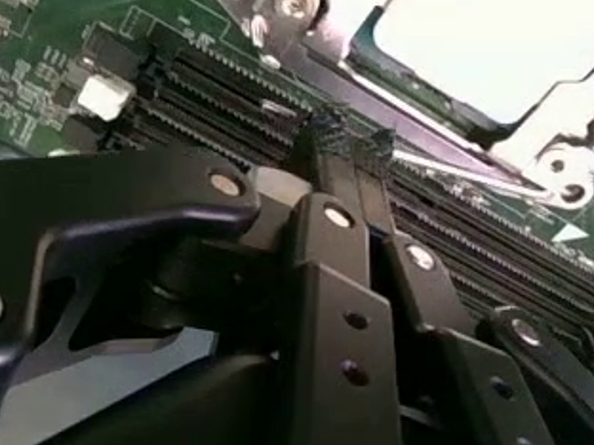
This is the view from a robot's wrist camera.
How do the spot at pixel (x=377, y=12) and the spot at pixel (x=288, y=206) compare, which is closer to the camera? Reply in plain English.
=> Between the spot at pixel (x=377, y=12) and the spot at pixel (x=288, y=206), the one closer to the camera is the spot at pixel (x=288, y=206).
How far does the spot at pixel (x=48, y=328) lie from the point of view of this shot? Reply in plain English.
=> The distance between the lens and the spot at pixel (x=48, y=328) is 0.092 m.
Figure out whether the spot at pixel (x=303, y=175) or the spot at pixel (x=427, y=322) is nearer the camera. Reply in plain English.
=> Comparing how far the spot at pixel (x=427, y=322) and the spot at pixel (x=303, y=175) are from the camera, the nearer is the spot at pixel (x=427, y=322).
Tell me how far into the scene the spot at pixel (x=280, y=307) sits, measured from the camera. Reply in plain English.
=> The spot at pixel (x=280, y=307) has a depth from the camera of 0.097 m.
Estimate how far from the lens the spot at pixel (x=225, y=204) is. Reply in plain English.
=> From the lens, the spot at pixel (x=225, y=204) is about 0.108 m away.
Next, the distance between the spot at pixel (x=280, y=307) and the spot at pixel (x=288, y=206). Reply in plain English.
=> distance from the spot at pixel (x=280, y=307) to the spot at pixel (x=288, y=206) is roughly 0.032 m
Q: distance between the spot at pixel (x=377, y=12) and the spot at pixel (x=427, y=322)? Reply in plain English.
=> As the crow flies, the spot at pixel (x=377, y=12) to the spot at pixel (x=427, y=322) is 0.073 m.
